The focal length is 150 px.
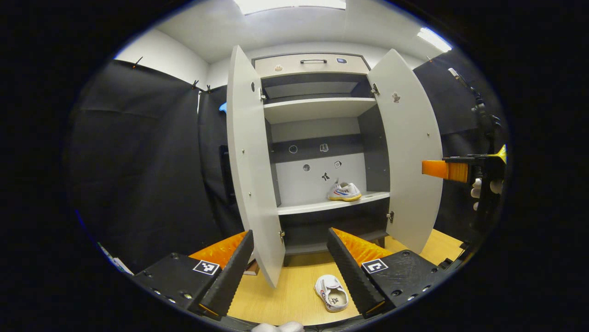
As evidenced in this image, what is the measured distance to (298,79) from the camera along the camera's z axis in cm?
52.7

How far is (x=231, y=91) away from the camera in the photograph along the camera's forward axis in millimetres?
231

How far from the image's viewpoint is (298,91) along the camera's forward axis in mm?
649

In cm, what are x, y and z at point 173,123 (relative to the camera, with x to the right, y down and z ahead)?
(-73.7, -30.5, 64.3)

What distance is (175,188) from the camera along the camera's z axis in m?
0.632

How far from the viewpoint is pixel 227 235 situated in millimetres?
898

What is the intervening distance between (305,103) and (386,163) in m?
0.411

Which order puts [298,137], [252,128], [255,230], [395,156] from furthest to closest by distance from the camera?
[298,137] → [395,156] → [252,128] → [255,230]

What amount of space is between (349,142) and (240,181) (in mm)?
597

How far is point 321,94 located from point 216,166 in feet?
2.658

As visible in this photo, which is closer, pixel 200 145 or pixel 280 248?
pixel 280 248

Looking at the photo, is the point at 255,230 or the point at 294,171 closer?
the point at 255,230

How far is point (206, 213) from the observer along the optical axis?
2.713 feet

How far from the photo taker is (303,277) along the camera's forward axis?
43.6 cm

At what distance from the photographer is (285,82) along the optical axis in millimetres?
545

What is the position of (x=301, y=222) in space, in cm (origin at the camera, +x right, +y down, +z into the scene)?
(3.9, 32.4, 72.0)

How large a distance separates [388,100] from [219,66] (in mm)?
1840

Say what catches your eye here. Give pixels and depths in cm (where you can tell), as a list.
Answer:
- book (251, 268): 46.5 cm
- yellow sole (350, 199): 48.0 cm
- handle (313, 62): 48.0 cm
- wooden floor (285, 295)
